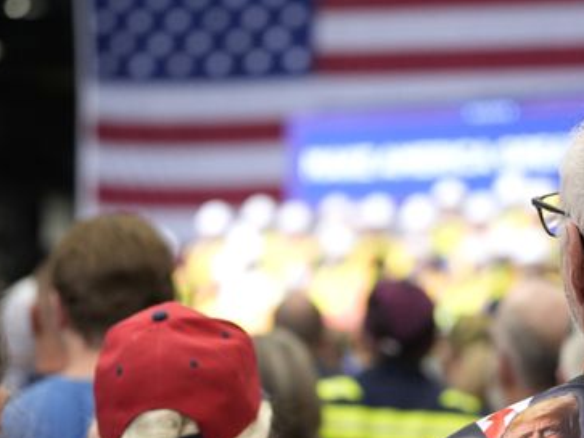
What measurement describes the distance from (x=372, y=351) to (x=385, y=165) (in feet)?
17.1

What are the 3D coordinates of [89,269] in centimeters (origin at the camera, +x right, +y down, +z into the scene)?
(-42, 11, 370)

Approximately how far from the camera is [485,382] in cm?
672

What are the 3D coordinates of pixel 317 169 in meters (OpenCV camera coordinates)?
(0.16, -0.31, 11.13)

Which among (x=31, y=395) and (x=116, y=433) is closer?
(x=116, y=433)

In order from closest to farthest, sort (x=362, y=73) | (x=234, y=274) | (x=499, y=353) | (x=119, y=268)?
(x=119, y=268), (x=499, y=353), (x=234, y=274), (x=362, y=73)

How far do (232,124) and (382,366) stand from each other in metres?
6.58

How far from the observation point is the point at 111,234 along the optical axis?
147 inches

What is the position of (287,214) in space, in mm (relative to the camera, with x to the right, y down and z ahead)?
(-27, -23, 10322)

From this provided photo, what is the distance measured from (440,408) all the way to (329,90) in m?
6.37

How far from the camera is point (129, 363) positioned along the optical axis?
271 centimetres

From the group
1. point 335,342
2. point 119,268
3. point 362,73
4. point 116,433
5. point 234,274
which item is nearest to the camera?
point 116,433

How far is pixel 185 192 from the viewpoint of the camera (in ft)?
39.8

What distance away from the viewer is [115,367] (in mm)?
2723

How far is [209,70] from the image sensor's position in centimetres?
1217

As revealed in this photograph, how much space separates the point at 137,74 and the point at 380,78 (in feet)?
5.67

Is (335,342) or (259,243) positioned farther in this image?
(259,243)

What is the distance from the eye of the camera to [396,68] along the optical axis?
11.6 m

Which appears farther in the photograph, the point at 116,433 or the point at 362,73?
the point at 362,73

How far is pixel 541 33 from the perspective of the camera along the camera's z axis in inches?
448

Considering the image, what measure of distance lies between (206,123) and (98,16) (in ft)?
3.43

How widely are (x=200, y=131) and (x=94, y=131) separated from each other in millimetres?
732

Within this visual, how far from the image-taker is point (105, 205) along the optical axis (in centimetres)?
1212
